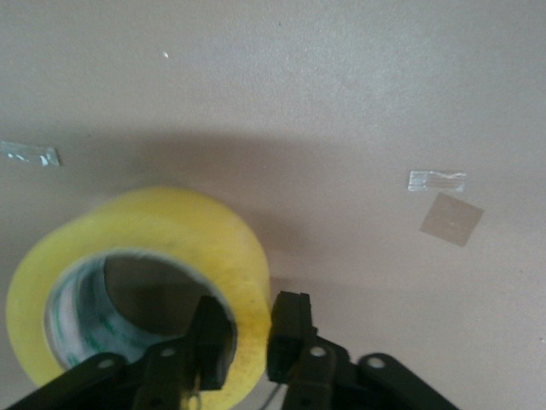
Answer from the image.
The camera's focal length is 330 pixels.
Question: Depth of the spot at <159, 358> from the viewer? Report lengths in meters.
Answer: 0.098 meters

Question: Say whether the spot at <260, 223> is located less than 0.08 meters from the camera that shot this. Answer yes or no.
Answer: No

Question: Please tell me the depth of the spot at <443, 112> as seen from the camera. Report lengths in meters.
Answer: 0.170 meters

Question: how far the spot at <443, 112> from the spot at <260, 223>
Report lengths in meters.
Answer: 0.112 meters

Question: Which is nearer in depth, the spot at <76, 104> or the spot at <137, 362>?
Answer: The spot at <137, 362>

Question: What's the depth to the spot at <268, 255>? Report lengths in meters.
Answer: 0.187 meters

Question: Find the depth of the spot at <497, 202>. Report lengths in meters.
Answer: 0.184 meters

